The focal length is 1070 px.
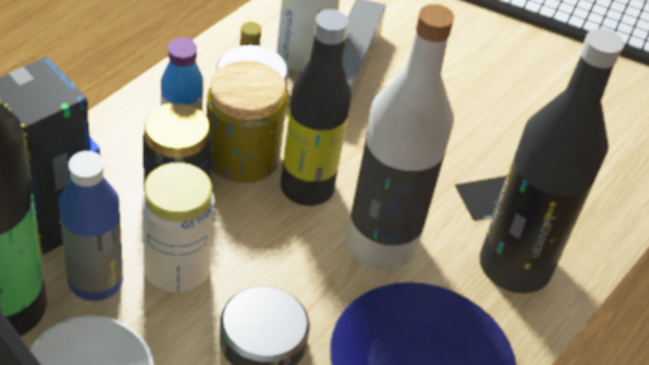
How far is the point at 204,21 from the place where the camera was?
2.758m

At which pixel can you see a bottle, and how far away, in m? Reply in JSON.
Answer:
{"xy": [317, 117], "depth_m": 1.049}

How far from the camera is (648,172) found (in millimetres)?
1236

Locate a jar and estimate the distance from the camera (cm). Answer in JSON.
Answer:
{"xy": [177, 228], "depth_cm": 97.3}

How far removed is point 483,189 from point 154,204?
0.398 metres

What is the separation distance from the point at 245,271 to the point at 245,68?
213mm

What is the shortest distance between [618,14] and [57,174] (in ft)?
2.523

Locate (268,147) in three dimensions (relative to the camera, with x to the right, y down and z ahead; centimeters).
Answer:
(-5.9, -3.7, 112.3)

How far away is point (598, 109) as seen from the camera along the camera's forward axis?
0.947 metres

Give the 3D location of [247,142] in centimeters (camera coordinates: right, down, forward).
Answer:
(-8.0, -4.1, 110.5)

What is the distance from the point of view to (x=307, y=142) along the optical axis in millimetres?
1077

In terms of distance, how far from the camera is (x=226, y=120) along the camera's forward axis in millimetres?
1089

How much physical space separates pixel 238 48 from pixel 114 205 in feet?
1.165

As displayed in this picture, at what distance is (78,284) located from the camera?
1.018m

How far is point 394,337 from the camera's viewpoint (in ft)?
3.419

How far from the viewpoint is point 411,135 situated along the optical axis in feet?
3.151
